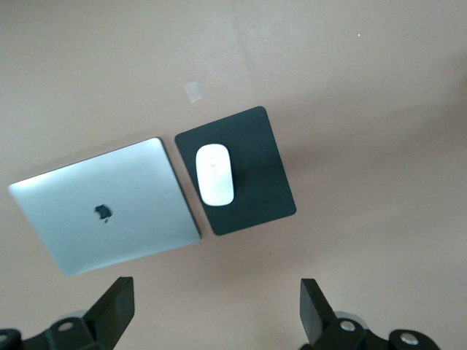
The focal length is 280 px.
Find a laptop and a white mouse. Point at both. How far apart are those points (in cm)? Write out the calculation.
Laptop: pixel (111, 208), depth ≈ 52.4 cm
White mouse: pixel (213, 160), depth ≈ 48.0 cm
Gap in the image plane ≈ 21.2 cm
Depth gap = 52.4 - 48.0 = 4.4 cm
Straight-line distance = √(gap in the image plane² + depth gap²) = √(21.2² + 4.4²) = 21.7 cm
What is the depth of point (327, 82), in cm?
44.7
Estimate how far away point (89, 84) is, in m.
0.460
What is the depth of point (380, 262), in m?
0.555
